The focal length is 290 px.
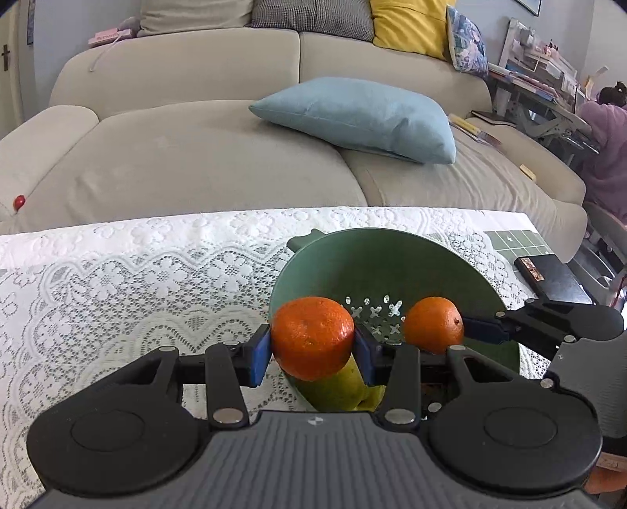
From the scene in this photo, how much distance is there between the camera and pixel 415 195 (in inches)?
21.03

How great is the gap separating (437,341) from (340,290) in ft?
0.406

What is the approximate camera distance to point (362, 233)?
26.2 centimetres

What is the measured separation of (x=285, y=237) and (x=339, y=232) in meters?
0.129

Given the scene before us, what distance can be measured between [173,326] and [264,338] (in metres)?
0.170

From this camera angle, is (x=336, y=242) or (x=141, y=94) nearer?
(x=336, y=242)

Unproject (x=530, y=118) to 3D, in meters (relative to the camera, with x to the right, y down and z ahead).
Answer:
(1.173, -0.782, 1.129)

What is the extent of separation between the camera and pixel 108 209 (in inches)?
14.66

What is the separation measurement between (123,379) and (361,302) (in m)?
0.251

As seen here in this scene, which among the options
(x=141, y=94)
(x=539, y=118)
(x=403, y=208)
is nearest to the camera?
(x=403, y=208)

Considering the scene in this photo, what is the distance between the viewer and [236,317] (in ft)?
0.892

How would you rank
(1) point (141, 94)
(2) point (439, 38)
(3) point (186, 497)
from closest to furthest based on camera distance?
(3) point (186, 497), (1) point (141, 94), (2) point (439, 38)

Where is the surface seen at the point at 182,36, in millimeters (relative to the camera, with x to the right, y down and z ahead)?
(-467, -796, 724)

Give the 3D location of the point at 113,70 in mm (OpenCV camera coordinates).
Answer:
(-719, -682, 683)

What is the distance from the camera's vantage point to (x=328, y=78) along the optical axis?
665 millimetres

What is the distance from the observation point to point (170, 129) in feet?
1.868

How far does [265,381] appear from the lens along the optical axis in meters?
0.230

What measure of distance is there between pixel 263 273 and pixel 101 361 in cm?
19.7

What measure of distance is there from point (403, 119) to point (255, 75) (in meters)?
0.621

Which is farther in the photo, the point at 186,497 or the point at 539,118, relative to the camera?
the point at 539,118

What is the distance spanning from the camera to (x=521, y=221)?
1.721ft

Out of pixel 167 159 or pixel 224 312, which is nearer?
pixel 224 312

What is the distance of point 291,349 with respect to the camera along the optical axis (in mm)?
130
